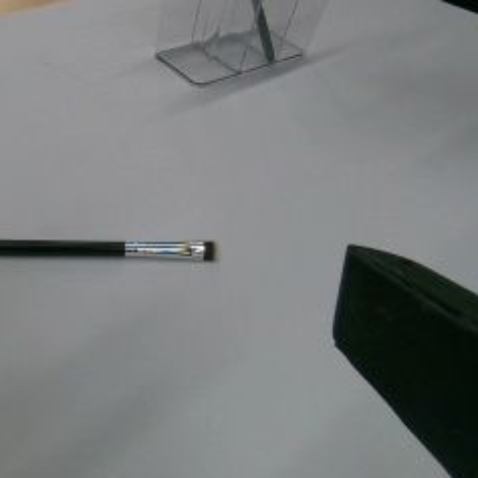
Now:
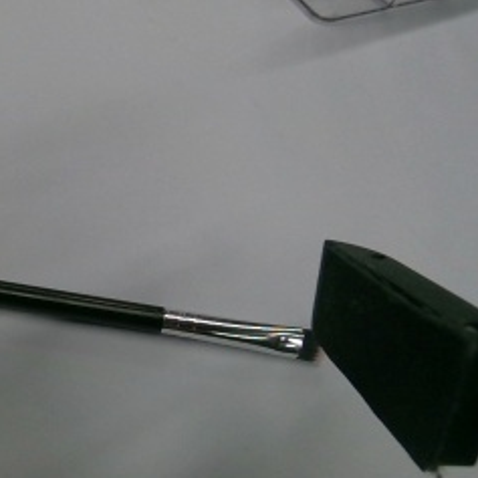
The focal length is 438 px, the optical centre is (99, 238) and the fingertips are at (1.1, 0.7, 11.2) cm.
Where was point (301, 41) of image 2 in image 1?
[188, 98]
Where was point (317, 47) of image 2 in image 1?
[197, 100]
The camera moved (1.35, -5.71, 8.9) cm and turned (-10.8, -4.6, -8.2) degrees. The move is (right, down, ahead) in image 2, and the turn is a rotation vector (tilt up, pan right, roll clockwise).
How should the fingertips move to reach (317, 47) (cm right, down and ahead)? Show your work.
Same point in image 1: (197, 100)
Lens distortion: small
With the camera's turn undone = (197, 100) rotated by (10.8, 4.6, 8.2) degrees = (271, 18)
Shift in x = 271 - 317 = -46 px
Pixels from centre = 271 - 99 = 172 px
Depth = (focal length * move right - pixels from centre * move ahead) / shift = (438 * 1.35 - 172 * 8.9) / (-46) = (591.3 - 1530.8) / (-46) = -939.5 / (-46) = 20.4 cm
Right of the camera: about 10.3 cm
Down from the camera: about -9.0 cm
From the fingertips = (right, down, depth) - fingertips = (10.3, -9.0, 20.4) - (1.1, 0.7, 11.2) = (9.2, -9.7, 9.2) cm
Between the fingers? no
